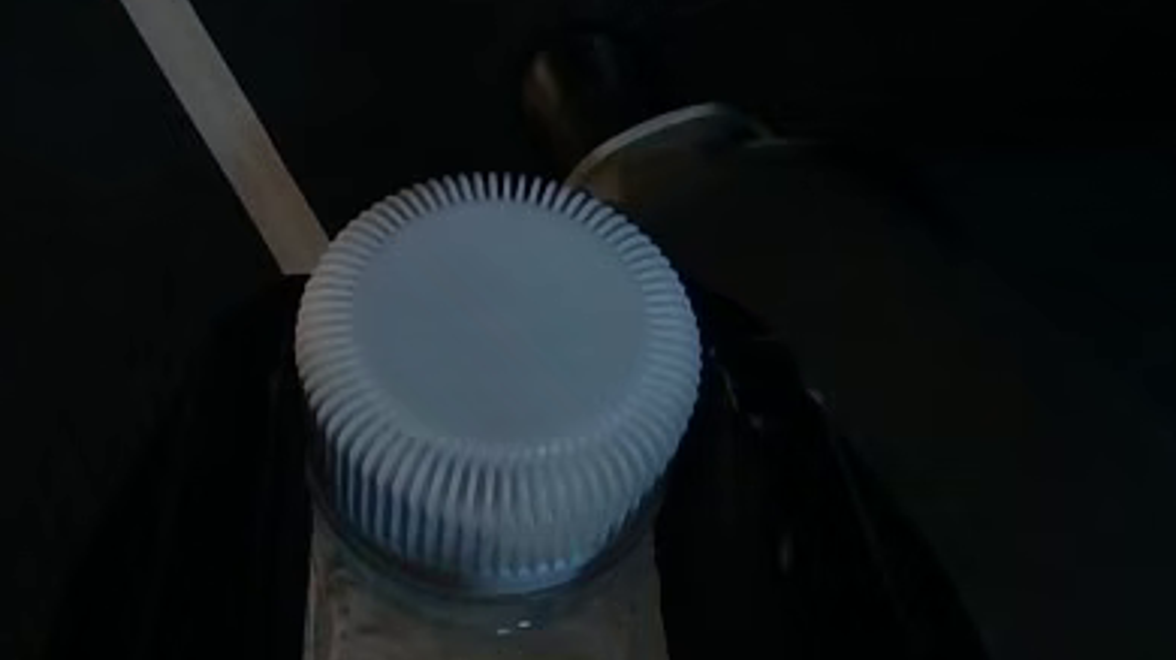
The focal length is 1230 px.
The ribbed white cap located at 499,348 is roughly 2.7 cm across.
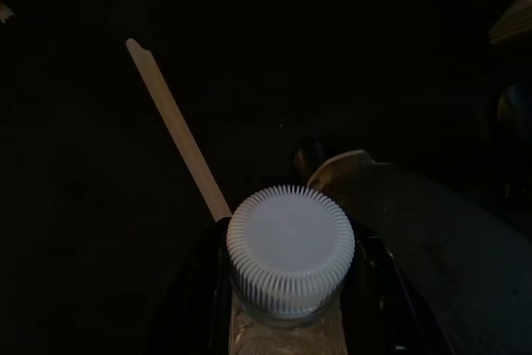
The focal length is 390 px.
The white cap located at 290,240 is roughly 2.8 cm across.
